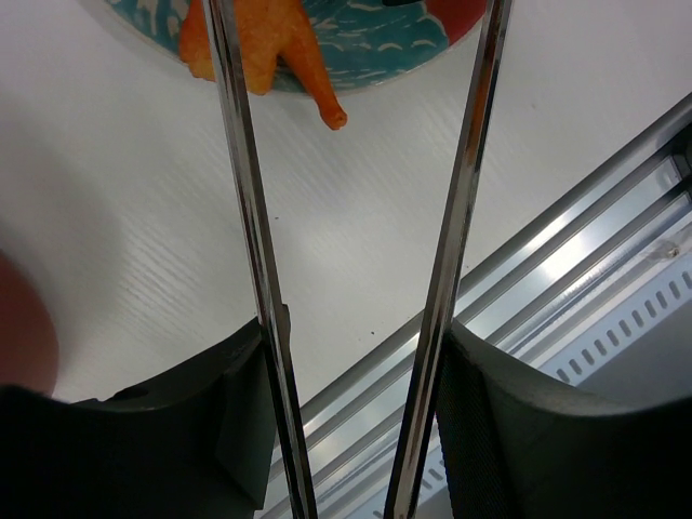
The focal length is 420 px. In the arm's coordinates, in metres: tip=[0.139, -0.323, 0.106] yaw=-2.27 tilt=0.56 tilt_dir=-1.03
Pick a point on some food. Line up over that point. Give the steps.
Food: at (275, 29)
Where the gripper would land: (322, 238)
Gap right in the picture ≈ -0.021 m
Gap up in the picture ≈ 0.098 m
Picture right, in the arm's axes = (cos(yaw), sin(yaw)) = (cos(-2.27), sin(-2.27)) = (-0.644, -0.765)
Picture up, in the arm's axes = (-sin(yaw), cos(yaw)) = (0.765, -0.644)
Move = gap right · picture right + gap up · picture up = -0.021 · (-0.644, -0.765) + 0.098 · (0.765, -0.644) = (0.088, -0.047) m
Target = tip + move = (0.139, -0.323) + (0.088, -0.047) = (0.227, -0.370) m
Length of the move = √(0.088² + (-0.047)²) = 0.100 m
Lined up before the move (within 0.02 m)? 0.100 ≥ 0.02, so no
